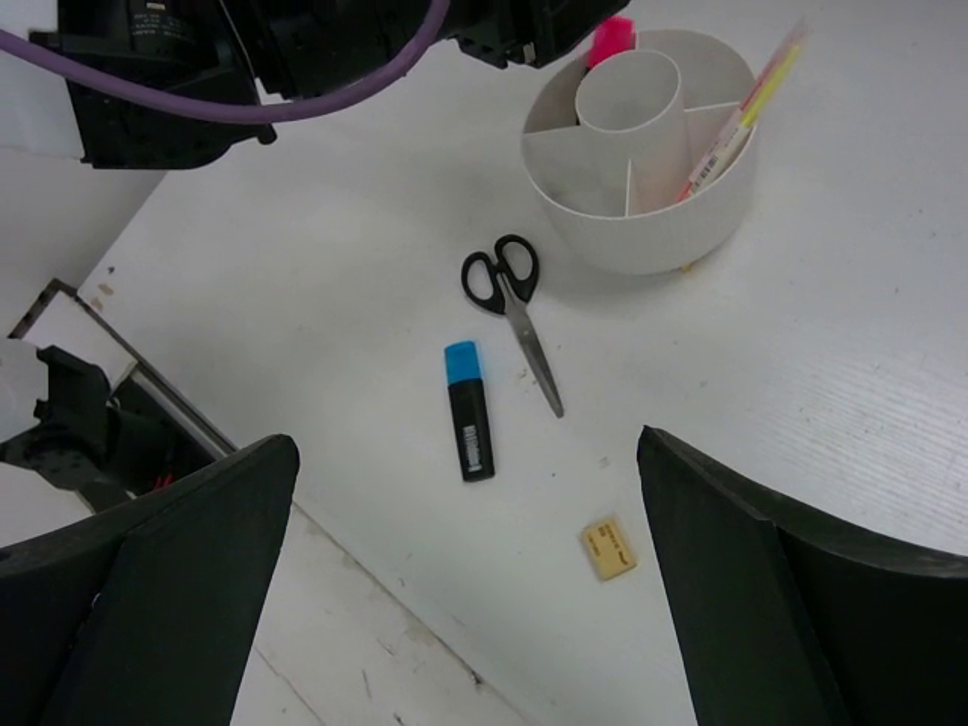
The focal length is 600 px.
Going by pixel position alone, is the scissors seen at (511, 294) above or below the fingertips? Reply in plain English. In the 2D image, the scissors seen at (511, 294) is above the fingertips.
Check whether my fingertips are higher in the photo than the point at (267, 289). No.
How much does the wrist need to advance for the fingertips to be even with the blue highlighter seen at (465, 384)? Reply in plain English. Along the gripper's pointing direction, the blue highlighter seen at (465, 384) lies ahead of the fingertips by 19.2 centimetres.
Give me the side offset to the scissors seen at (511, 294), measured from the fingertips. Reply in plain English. The sideways correction needed to align the end effector with the scissors seen at (511, 294) is 2.6 centimetres right.
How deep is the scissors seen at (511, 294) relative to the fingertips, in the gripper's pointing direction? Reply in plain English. Along the tool axis, the scissors seen at (511, 294) sits beyond the tool tip by 26.2 centimetres.
